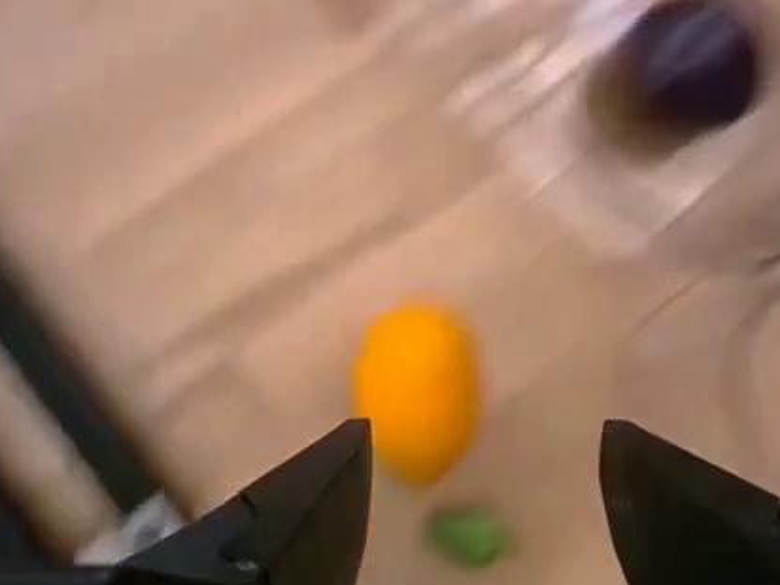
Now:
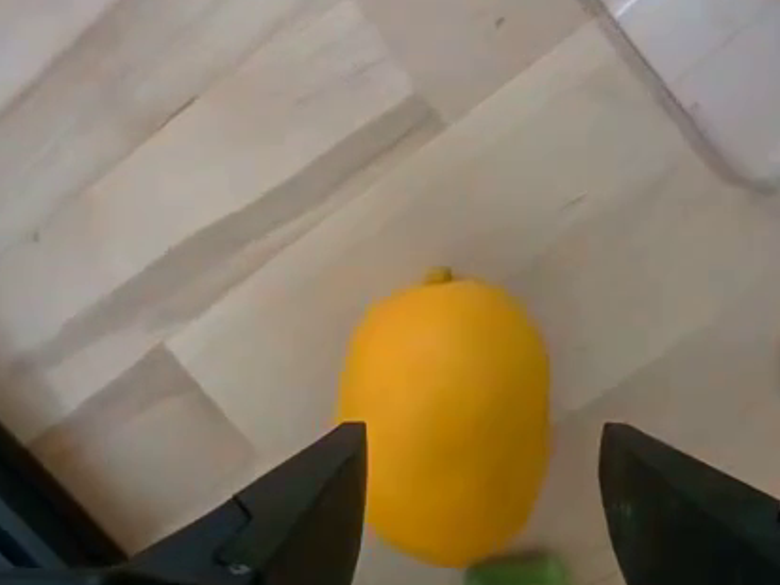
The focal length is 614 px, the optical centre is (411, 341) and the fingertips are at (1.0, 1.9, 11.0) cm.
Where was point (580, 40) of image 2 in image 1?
[494, 181]
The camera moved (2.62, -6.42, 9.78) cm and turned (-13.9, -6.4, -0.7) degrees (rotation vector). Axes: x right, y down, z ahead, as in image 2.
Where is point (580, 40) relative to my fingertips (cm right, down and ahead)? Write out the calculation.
Match in image 1: (494, 181)
Lens distortion: small
With the camera's turn undone = (494, 181) rotated by (13.9, 6.4, 0.7) degrees = (581, 3)
Shift in y = 3 − 40 = -37 px
Pixels from centre = 3 − 341 = -338 px
Depth = (focal length × move down − pixels from centre × move ahead) ÷ shift = (614 × (-6.42) − (-338) × 9.78) ÷ (-37) = (-3941.88 − (-3305.64)) ÷ (-37) = -636.24 ÷ (-37) = 17.2 cm
Right of the camera = (x − centre x) × depth ÷ focal length = (580 − 411) × 17.2 ÷ 614 = 4.7 cm
Down from the camera = (y − centre y) × depth ÷ focal length = (40 − 341) × 17.2 ÷ 614 = -8.4 cm
Offset = (right, down, depth) − fingertips = (4.7, -8.4, 17.2) − (1.0, 1.9, 11.0) = (3.7, -10.3, 6.2) cm
Is that point where the fingertips would close? no
